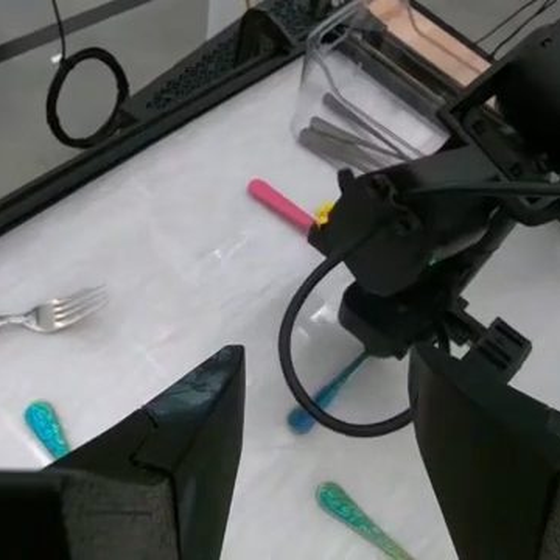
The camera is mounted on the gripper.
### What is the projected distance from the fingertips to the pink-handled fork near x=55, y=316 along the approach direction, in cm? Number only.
26.3

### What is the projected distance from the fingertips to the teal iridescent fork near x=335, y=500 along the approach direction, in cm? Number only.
20.0

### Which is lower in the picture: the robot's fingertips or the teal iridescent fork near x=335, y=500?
the teal iridescent fork near x=335, y=500

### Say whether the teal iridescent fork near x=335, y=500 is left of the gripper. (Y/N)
N

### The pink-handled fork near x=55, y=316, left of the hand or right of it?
left

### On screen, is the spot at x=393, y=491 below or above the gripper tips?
below

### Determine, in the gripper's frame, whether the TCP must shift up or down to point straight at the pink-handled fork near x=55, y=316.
down

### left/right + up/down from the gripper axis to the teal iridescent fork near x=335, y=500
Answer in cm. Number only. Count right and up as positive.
[3.4, -22.2]

